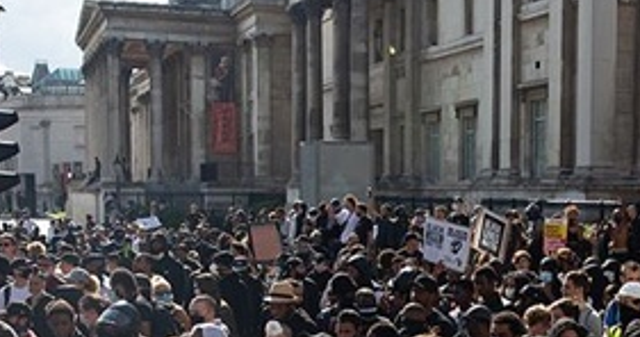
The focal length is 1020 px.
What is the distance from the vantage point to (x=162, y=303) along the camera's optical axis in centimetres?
1091

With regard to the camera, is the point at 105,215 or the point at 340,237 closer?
the point at 340,237

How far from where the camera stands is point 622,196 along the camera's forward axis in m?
25.9

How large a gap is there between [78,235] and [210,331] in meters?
17.6

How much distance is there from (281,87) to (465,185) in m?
21.3

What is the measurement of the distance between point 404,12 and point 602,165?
17132 mm

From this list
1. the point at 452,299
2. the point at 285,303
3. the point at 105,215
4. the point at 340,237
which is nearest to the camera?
the point at 285,303

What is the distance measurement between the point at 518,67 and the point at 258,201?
23.9 metres

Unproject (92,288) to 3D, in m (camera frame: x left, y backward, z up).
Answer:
(2.49, -11.73, -1.34)

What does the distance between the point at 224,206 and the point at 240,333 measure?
4150 cm

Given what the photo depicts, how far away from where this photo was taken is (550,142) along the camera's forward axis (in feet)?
91.3

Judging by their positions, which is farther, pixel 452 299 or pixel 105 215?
pixel 105 215

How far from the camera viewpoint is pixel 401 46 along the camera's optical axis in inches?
1652

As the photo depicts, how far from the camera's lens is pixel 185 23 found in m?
58.7

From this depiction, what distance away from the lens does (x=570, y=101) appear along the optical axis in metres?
27.4

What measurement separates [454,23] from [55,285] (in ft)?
88.4

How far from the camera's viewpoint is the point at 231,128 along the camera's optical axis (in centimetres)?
5778

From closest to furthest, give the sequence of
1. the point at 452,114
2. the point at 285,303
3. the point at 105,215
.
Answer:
1. the point at 285,303
2. the point at 452,114
3. the point at 105,215

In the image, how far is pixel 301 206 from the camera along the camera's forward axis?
25.6 meters

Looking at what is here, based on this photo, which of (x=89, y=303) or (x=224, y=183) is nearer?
(x=89, y=303)

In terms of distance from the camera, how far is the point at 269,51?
54334mm

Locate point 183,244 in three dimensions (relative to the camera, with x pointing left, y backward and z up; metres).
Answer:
(2.52, -19.58, -1.44)

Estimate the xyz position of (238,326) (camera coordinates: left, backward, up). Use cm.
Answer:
(99, -1264, -194)
